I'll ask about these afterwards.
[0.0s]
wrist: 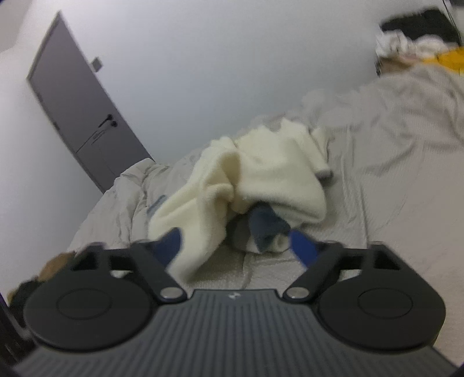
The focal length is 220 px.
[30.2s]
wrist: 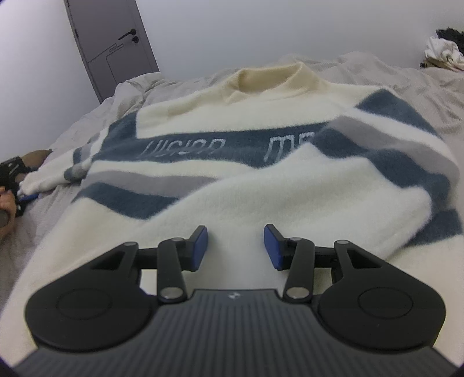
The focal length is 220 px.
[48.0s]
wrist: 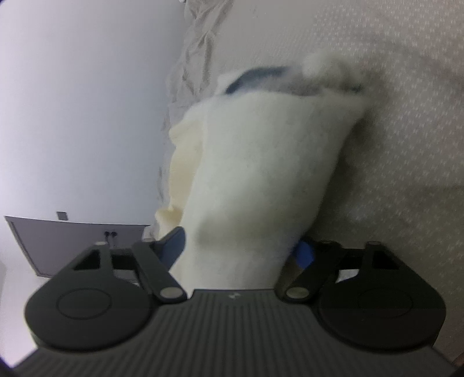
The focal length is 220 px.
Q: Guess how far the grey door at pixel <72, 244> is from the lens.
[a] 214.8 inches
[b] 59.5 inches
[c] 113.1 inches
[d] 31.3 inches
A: [b] 59.5 inches
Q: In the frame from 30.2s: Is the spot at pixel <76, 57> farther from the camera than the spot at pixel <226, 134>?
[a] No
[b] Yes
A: [b] Yes
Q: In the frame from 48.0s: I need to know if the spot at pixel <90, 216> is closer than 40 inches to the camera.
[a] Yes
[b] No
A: [b] No
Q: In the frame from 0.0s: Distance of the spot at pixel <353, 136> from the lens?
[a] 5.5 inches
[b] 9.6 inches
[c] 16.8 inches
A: [c] 16.8 inches
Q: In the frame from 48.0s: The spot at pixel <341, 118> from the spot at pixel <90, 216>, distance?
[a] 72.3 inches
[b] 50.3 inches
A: [a] 72.3 inches
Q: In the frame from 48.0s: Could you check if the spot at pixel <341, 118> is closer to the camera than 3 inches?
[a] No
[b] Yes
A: [a] No
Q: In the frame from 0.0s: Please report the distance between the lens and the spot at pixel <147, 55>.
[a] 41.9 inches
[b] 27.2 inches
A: [a] 41.9 inches
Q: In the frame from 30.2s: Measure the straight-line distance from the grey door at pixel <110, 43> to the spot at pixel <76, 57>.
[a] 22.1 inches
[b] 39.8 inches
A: [a] 22.1 inches
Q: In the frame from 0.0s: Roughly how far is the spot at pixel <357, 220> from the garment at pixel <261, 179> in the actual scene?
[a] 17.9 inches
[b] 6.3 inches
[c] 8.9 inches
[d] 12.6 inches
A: [b] 6.3 inches
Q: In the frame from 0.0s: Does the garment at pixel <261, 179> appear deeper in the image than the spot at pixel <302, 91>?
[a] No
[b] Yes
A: [a] No
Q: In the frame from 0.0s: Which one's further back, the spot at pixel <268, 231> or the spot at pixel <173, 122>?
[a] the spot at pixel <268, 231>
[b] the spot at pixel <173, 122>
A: [b] the spot at pixel <173, 122>
